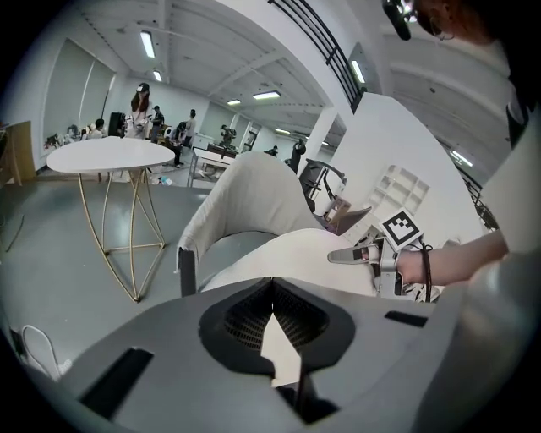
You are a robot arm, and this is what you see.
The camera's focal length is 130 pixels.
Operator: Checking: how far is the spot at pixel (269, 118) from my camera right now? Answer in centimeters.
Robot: About 477.9 cm.
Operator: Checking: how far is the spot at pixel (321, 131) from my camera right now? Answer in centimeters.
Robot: About 227.1 cm.
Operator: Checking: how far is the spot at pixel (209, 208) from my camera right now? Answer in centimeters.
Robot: About 23.9 cm.
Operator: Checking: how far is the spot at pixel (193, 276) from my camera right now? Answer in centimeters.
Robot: About 14.6 cm.
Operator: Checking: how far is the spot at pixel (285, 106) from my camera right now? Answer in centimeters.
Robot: About 334.0 cm.
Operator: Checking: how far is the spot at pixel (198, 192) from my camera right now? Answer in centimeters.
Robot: About 161.7 cm.
